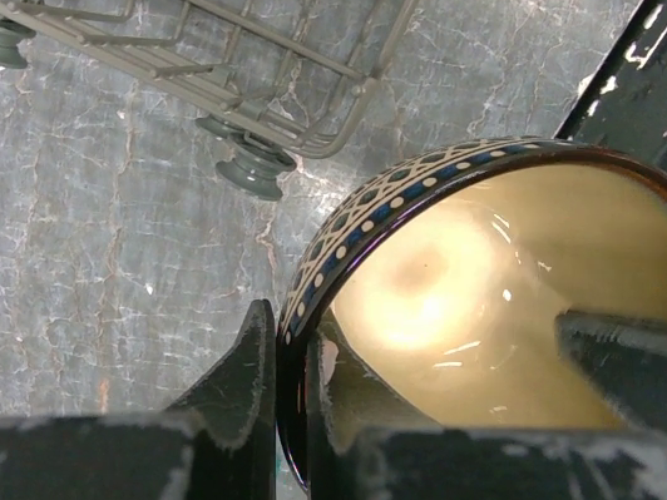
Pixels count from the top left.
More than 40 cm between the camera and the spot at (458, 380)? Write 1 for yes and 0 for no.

0

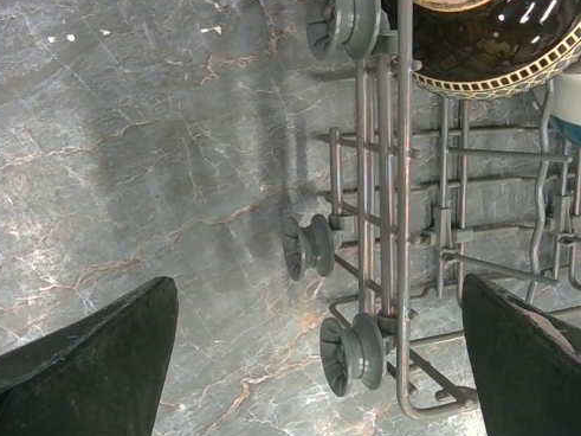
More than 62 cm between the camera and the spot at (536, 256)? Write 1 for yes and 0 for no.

0

